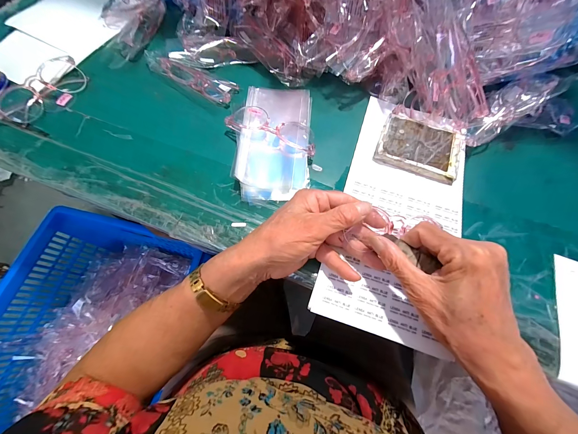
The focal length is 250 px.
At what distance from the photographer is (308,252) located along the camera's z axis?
217 millimetres

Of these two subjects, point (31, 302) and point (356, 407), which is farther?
point (31, 302)

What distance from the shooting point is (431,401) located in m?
0.618

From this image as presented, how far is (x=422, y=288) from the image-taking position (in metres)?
0.201

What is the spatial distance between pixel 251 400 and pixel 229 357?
10.0 cm

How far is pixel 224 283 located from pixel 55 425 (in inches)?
6.19

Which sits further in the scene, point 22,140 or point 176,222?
point 22,140

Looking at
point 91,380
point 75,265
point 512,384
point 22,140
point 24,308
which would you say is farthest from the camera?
point 75,265

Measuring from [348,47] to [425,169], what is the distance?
0.616 ft

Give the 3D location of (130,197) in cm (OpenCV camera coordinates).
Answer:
(-19.1, -2.3, 30.1)

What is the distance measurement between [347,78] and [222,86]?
0.180 metres

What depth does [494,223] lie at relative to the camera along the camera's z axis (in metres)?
0.302

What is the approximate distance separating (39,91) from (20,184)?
116.2cm

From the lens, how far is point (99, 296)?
761 mm

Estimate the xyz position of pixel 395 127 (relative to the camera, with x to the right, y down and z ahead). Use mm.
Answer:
(142, -120, 332)

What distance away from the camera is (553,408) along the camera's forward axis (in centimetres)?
17.9

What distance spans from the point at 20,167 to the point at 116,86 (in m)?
0.163

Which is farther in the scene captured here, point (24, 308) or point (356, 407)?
point (24, 308)

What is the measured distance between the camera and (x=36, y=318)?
2.343 ft

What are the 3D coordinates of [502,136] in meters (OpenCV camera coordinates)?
(0.308, -0.116, 0.359)

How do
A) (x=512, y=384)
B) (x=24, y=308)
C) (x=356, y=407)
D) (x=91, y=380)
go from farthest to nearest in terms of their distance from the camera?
(x=24, y=308), (x=356, y=407), (x=91, y=380), (x=512, y=384)

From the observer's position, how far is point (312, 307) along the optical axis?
0.817 ft

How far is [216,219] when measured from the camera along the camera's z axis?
0.959ft
